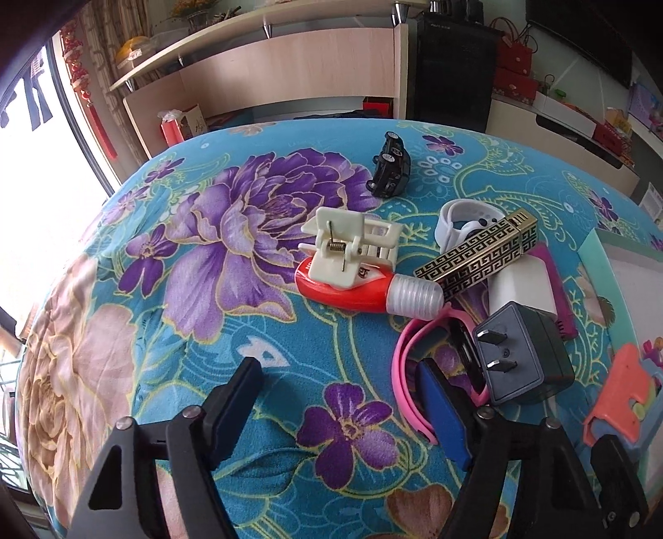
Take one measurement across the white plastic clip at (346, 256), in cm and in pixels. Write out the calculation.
Physical size ≈ 3.5 cm
Edges: (341, 288), (354, 211)
Size in pixels = √((354 - 341)² + (288 - 211)²) = 78 px
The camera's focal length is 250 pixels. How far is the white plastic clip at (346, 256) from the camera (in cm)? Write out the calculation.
Depth = focal length · physical size / size in pixels = 250 · 3.5 / 78 = 11.2 cm
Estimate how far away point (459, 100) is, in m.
0.78
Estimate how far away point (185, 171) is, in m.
0.26
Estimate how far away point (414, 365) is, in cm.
11.9
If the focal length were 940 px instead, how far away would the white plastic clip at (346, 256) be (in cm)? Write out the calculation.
Depth = focal length · physical size / size in pixels = 940 · 3.5 / 78 = 42.2 cm
